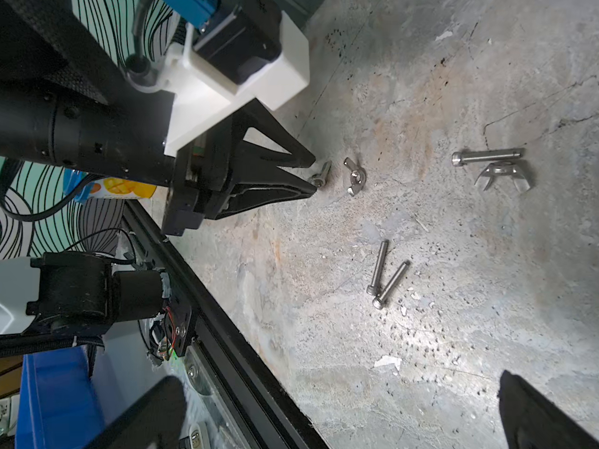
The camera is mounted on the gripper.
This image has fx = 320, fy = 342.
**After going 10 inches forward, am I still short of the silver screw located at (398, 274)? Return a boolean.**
False

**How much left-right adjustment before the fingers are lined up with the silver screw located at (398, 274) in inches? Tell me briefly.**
About 1.7 inches right.

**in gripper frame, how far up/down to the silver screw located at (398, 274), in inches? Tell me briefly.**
It's 1.5 inches down in the gripper's frame.

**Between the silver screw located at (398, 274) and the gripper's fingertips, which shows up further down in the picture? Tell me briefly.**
In the picture, the gripper's fingertips appear further down.

